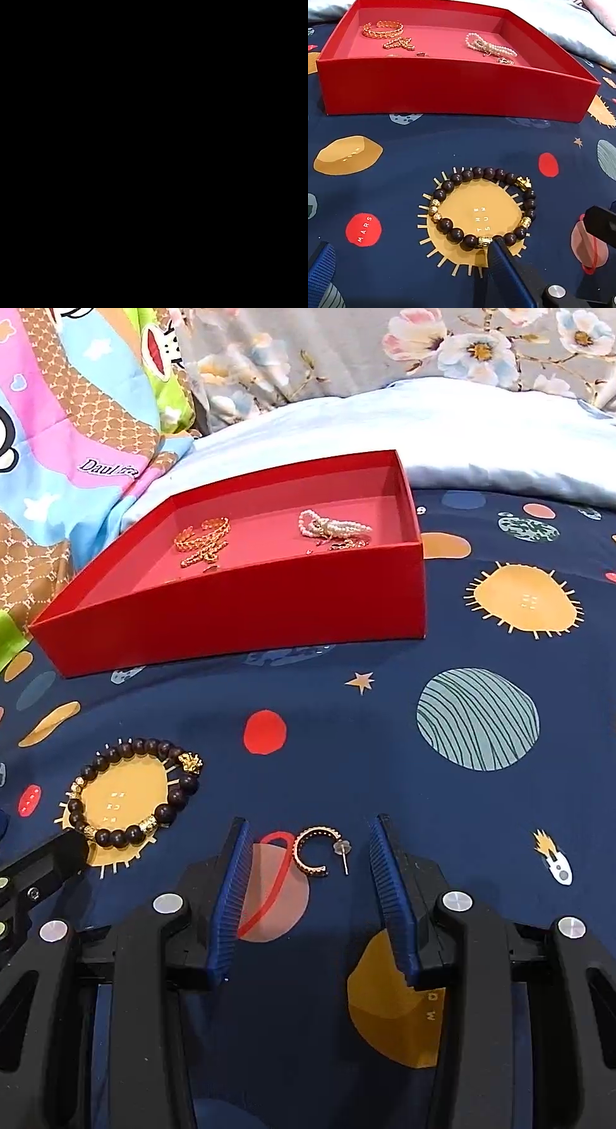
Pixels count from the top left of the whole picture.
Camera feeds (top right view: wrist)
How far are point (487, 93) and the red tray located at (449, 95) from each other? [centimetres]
3.0 cm

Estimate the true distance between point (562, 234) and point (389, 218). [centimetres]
10.9 cm

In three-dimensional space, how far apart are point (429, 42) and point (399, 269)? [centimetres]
28.1 cm

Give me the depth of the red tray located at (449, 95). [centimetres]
18.3 cm

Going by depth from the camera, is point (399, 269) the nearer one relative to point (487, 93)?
yes

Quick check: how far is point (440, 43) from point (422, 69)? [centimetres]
17.0 cm

